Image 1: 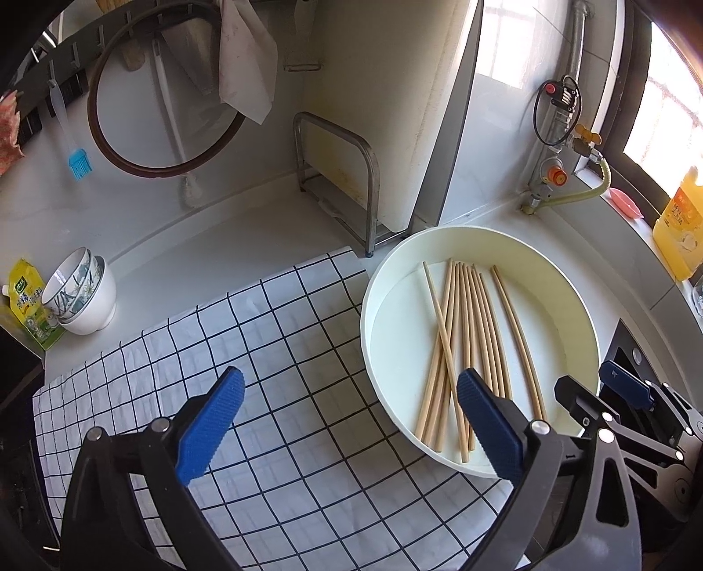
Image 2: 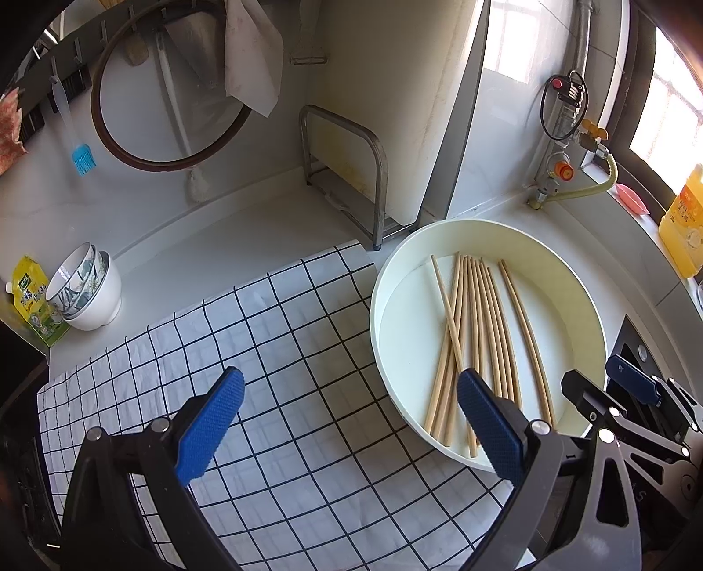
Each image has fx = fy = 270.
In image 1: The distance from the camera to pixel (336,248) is 0.40 m.
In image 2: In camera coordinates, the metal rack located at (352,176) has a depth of 0.35 m.
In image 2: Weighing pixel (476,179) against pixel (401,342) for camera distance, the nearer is pixel (401,342).
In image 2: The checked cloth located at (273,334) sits 0.31 m from the camera.
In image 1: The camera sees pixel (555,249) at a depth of 0.41 m.
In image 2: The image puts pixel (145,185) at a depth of 0.30 m.
